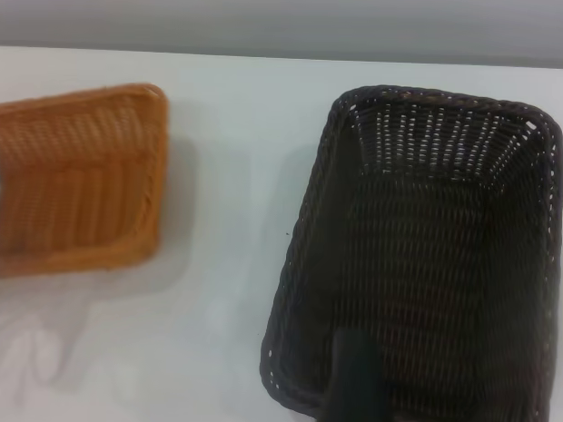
What's the depth of the surface at (449,332) in this frame (cm)? Tell me briefly. About 48.0 cm.
Estimate how far from the lens the surface at (23,125) is. [cm] Tell me briefly. Depth: 58.6 cm.
Depth estimate for the surface at (73,408), please. [cm] Tell me briefly. Roughly 49.9 cm from the viewpoint.
The surface at (276,331) closer than 70 cm to the lens? Write 1 for yes and 0 for no. 1
